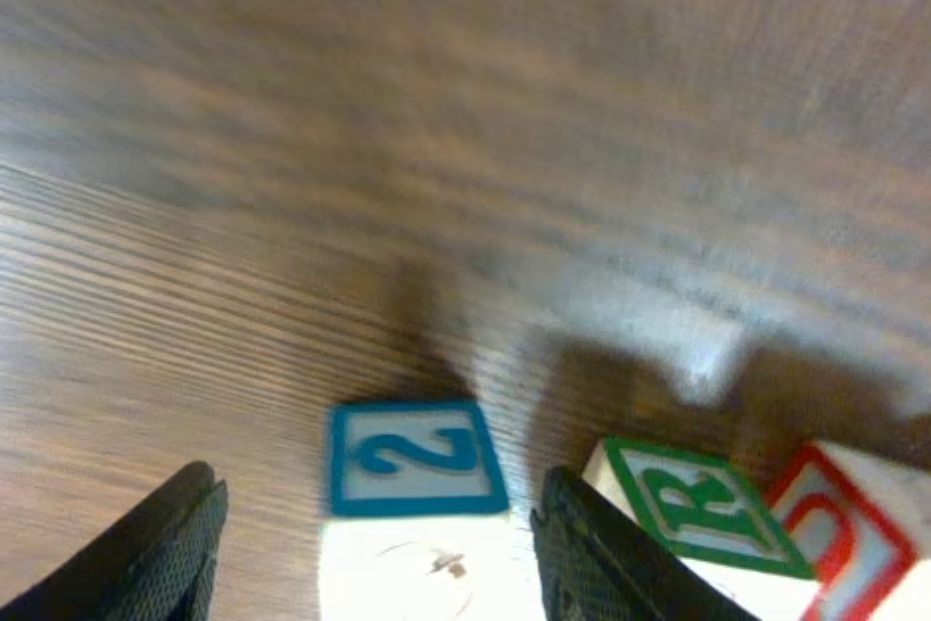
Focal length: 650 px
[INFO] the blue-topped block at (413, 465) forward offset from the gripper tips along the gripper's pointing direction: 12 mm.
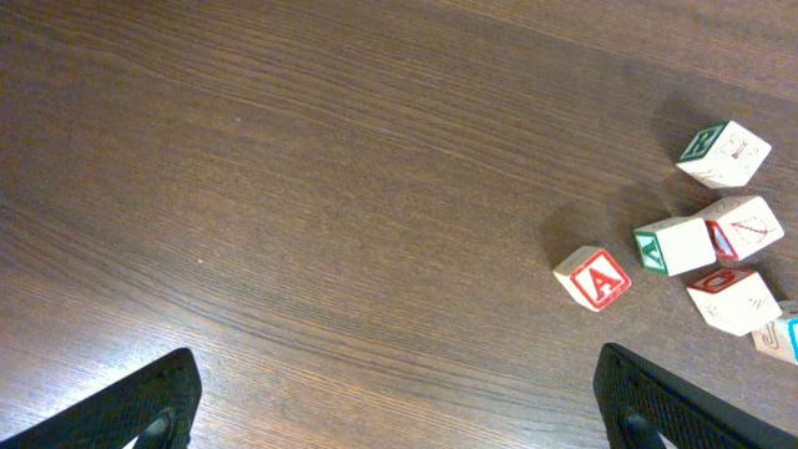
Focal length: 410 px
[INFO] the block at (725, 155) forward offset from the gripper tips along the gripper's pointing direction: 173 mm.
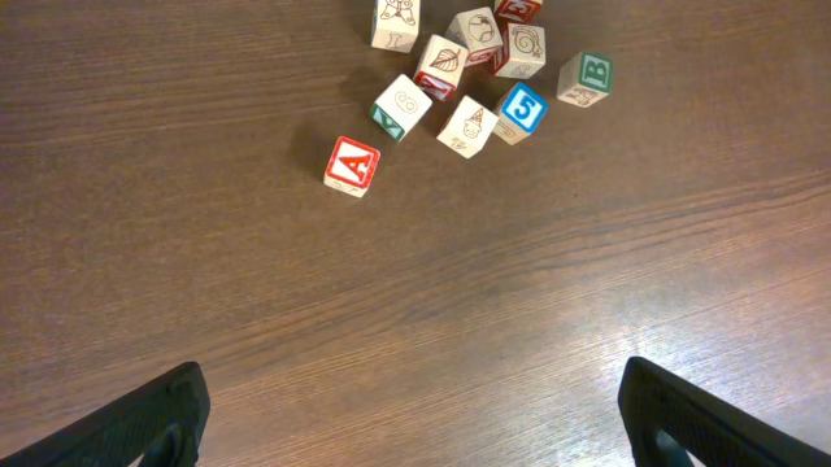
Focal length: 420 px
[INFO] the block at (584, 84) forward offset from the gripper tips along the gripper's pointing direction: 277 mm.
